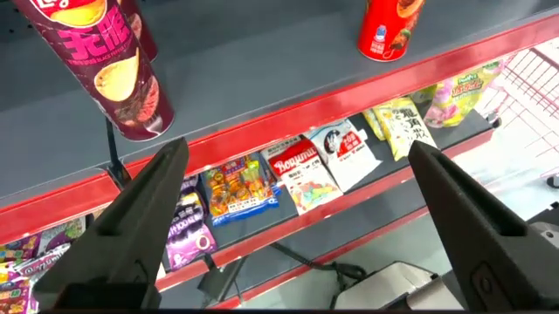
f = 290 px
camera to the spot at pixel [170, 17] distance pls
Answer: Depth: 450 millimetres.
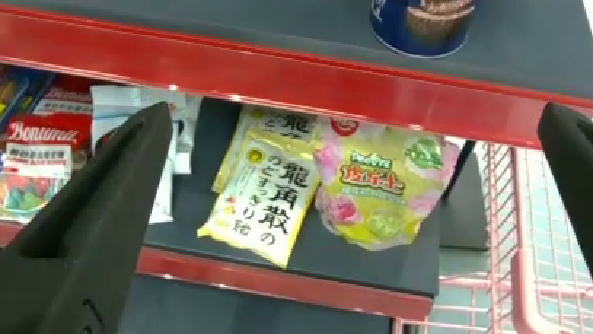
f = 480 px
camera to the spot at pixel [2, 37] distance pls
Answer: Depth: 328 millimetres.
